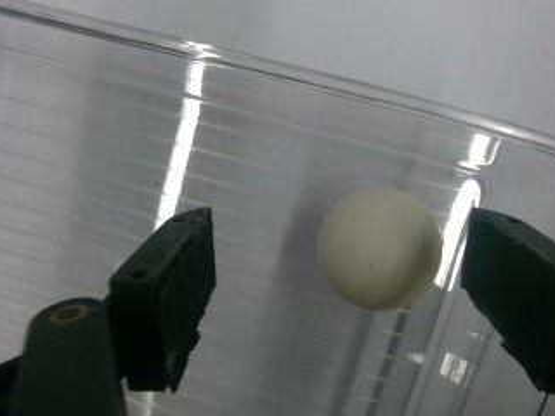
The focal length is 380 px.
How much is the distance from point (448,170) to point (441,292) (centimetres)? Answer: Around 4.9 cm.
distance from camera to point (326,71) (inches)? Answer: Around 5.5 in.
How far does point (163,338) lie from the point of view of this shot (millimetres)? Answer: Around 68 mm.
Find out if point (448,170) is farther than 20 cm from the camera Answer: No.
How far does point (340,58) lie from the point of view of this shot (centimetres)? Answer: Around 13.9 cm.
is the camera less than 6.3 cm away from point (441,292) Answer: No.
